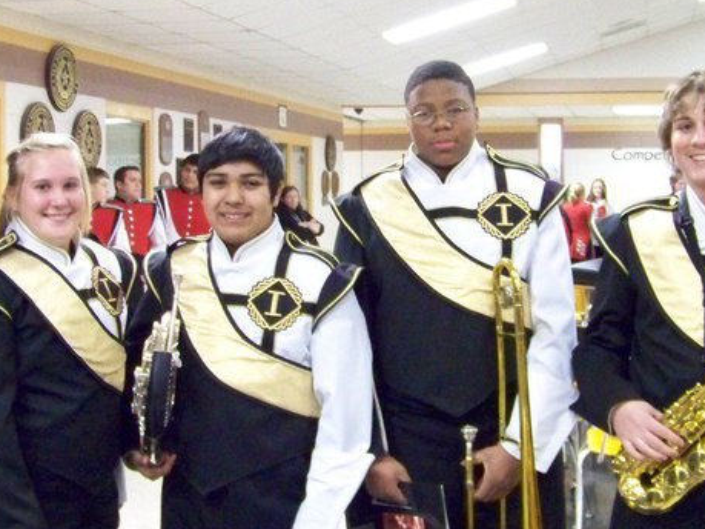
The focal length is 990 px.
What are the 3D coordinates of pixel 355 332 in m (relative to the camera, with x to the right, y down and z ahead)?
(0.01, 0.13, 1.94)

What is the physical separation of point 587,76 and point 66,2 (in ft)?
28.1

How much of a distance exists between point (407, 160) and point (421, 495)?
0.73 metres

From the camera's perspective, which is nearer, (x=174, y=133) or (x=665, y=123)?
(x=665, y=123)

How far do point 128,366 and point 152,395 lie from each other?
25 centimetres

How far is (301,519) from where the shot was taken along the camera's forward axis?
1848mm

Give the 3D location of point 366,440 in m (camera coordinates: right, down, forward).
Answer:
(0.03, 0.34, 1.92)

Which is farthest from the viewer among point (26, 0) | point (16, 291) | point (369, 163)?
point (369, 163)

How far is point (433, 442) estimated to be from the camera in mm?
2006

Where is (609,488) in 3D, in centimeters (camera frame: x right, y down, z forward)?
(126, 110, 491)

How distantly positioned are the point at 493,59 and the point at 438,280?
31.8ft

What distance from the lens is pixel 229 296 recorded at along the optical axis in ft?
6.35

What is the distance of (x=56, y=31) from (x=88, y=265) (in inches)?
204

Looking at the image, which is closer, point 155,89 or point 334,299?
point 334,299

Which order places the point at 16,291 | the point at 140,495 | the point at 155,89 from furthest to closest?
the point at 155,89
the point at 140,495
the point at 16,291

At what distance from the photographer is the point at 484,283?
6.66ft

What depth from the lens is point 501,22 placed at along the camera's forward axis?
9.55 metres

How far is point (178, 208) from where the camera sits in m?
7.63

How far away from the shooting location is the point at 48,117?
6580mm

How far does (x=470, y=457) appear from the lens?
1.94 metres

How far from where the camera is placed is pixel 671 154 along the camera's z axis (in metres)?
2.10

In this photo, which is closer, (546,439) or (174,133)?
(546,439)

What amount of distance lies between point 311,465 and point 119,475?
46 cm
